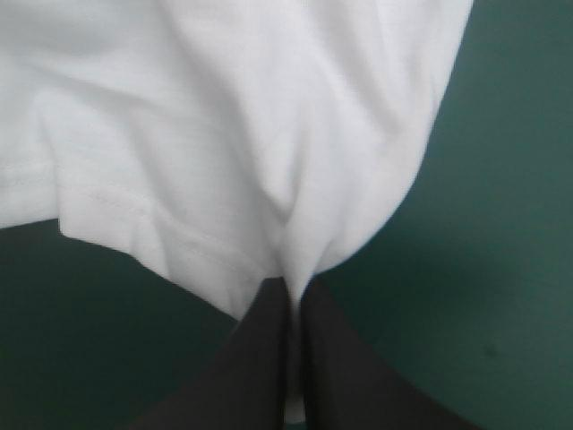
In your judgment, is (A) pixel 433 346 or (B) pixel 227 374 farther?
(A) pixel 433 346

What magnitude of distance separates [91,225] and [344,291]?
0.091m

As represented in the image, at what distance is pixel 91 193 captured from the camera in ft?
0.500

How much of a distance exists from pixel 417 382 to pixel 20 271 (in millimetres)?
153

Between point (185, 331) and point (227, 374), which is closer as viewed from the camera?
point (227, 374)

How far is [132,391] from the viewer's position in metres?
0.169

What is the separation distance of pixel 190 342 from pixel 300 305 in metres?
0.076

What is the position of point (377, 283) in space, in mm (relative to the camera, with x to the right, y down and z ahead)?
(31, 30, 151)

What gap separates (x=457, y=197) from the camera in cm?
14.5

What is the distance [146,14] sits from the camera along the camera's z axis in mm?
142

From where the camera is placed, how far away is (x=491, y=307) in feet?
0.479

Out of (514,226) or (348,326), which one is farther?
(514,226)

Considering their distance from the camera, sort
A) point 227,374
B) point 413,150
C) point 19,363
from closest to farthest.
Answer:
point 227,374, point 413,150, point 19,363

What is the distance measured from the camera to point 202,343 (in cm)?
16.3

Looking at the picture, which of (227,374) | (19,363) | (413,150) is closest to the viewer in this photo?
(227,374)

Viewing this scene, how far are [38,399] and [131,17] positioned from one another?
14.9 cm

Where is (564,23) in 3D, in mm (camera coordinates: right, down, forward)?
(85, -52, 137)

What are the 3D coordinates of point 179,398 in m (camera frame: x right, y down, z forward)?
(-0.016, 0.031, 0.067)

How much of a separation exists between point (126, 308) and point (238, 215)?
0.199ft

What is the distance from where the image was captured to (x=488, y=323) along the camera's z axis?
0.146 meters

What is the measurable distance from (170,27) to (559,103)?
0.123 metres

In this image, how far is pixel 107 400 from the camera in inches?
6.71

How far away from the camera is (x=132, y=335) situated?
167mm
